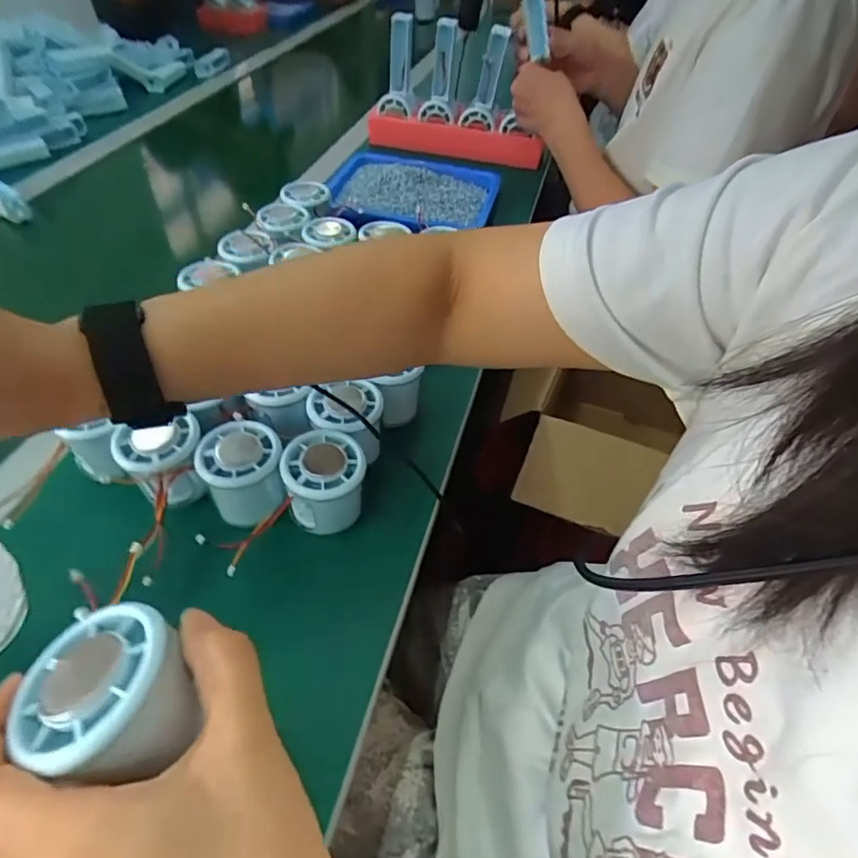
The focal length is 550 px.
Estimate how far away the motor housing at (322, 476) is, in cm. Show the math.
Opposite edges: (322, 429), (322, 536)
Physical size ≈ 7.6 cm
Size in the image = 536 − 429 = 107 px
Depth = focal length × physical size ÷ size in the image = 550 × 7.6 ÷ 107 = 39.1 cm
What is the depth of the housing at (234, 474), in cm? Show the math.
Opposite edges: (242, 420), (242, 528)
Physical size ≈ 7.8 cm
Size in the image = 528 − 420 = 108 px
Depth = focal length × physical size ÷ size in the image = 550 × 7.8 ÷ 108 = 39.7 cm
